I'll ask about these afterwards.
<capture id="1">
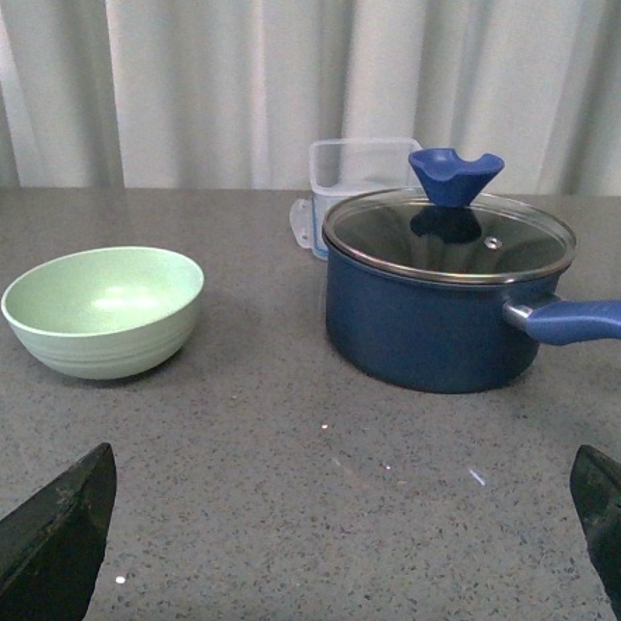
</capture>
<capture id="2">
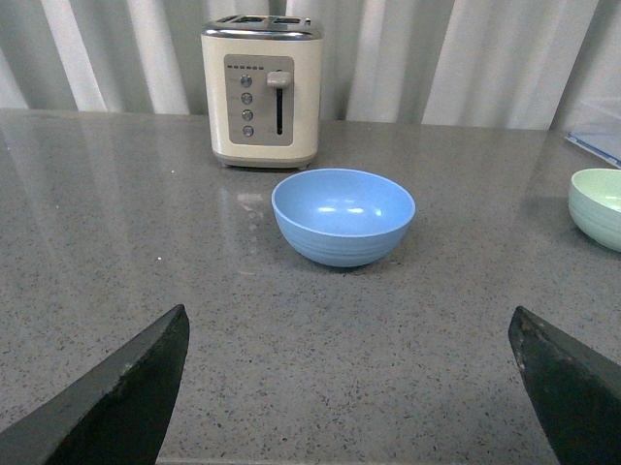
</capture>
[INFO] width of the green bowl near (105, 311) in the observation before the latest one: 12 cm
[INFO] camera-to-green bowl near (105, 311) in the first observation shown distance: 43 cm
